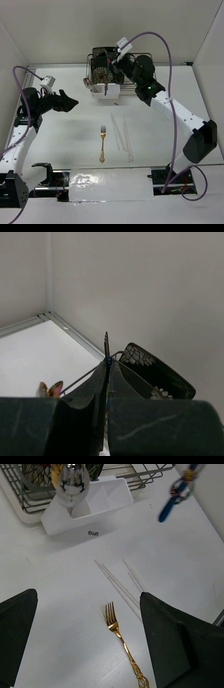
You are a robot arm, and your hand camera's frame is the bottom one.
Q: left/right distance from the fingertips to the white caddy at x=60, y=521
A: That's 5.1 cm to the left.
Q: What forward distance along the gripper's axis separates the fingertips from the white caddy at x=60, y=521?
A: The white caddy at x=60, y=521: 17.8 cm.
